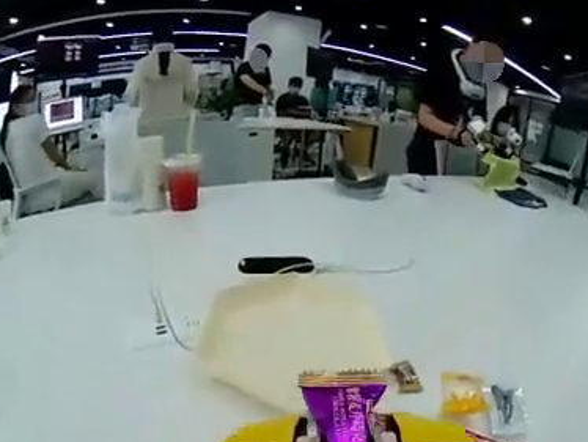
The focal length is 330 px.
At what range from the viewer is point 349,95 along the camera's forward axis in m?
5.71

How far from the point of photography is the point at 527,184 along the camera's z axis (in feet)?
4.90

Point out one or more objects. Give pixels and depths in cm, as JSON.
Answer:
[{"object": "red drink cup", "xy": [183, 181], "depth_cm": 72.6}]

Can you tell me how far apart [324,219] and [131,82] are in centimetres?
197.8

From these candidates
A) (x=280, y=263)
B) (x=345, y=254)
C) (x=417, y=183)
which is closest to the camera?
(x=280, y=263)

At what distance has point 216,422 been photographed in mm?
259

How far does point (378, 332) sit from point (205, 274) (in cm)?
28.4

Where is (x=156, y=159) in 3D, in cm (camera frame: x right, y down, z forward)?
(-31.9, -14.6, 71.4)

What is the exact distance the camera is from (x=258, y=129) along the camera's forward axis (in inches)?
107.19

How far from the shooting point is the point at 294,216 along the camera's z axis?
750 millimetres

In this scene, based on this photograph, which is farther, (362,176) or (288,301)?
(362,176)

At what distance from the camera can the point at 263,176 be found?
9.279 ft

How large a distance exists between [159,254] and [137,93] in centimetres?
189.8

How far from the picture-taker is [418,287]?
1.626ft

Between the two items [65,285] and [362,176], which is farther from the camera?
[362,176]

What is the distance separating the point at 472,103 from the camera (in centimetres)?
138.2

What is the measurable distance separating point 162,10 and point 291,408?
20.421ft

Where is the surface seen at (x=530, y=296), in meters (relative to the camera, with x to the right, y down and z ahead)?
(0.421, 0.126, 0.472)
